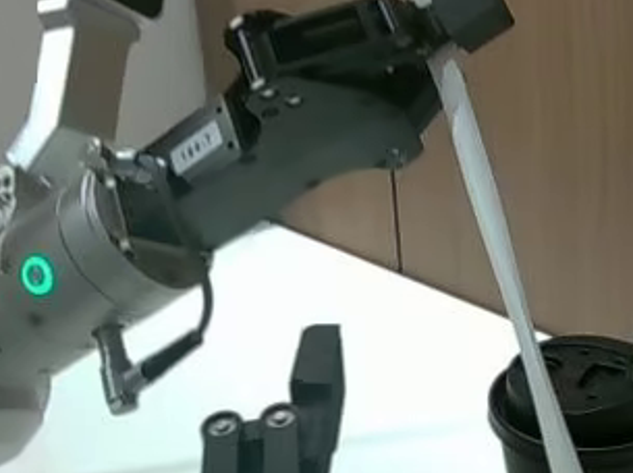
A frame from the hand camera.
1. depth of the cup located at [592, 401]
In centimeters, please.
33.2 cm
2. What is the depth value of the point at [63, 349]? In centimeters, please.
33.0 cm
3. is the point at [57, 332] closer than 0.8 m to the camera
yes
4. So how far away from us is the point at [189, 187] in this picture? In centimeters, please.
29.3 cm
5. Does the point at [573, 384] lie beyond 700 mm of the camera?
no
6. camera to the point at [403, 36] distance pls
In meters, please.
0.230 m
